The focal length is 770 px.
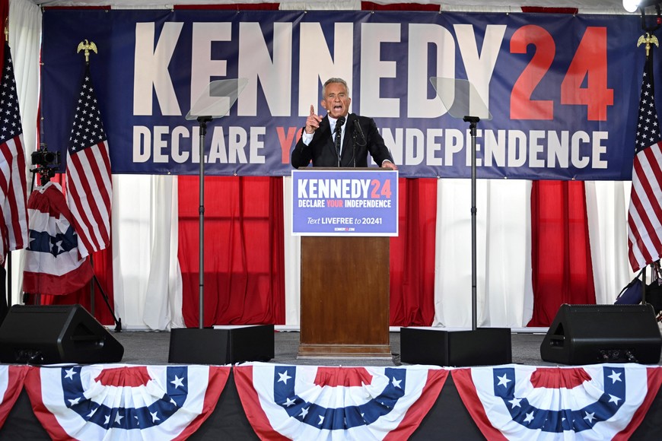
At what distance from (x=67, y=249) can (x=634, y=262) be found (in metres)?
4.68

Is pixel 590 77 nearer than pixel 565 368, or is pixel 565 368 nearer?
pixel 565 368

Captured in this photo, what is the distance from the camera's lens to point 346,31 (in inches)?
264

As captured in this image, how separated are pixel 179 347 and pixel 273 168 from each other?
266 cm

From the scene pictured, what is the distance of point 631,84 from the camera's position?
6.72 meters

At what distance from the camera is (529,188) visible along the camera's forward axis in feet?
23.6

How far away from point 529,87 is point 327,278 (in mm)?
3247

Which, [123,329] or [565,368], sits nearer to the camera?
[565,368]

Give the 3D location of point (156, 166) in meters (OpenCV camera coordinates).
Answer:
(-1.51, -0.47, 6.67)

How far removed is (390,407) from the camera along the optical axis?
156 inches

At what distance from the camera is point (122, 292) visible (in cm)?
714

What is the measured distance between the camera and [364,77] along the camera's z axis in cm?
668

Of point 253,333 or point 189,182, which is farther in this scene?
point 189,182

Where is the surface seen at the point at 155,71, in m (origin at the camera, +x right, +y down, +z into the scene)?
(-1.54, -1.31, 6.75)

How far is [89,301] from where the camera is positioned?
284 inches

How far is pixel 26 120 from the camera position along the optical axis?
21.5 feet

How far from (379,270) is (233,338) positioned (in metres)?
0.92

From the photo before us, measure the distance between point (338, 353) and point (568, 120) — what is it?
3.48 m

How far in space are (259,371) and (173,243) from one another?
341 centimetres

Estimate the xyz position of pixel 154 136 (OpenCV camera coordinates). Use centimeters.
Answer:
(-153, -73, 669)

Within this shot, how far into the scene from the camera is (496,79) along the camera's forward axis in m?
6.70
